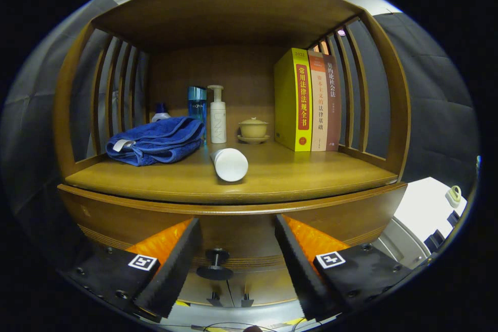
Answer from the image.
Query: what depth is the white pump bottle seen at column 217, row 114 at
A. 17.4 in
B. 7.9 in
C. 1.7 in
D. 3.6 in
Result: A
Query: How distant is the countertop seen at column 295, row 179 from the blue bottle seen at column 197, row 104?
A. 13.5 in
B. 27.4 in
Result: A
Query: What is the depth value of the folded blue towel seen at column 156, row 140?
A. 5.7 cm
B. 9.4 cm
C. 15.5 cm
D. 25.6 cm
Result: D
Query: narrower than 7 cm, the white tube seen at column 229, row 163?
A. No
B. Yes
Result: B
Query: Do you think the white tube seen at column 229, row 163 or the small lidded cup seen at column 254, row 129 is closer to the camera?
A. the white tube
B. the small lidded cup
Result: A
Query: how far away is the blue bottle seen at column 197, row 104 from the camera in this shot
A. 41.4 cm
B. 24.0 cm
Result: A
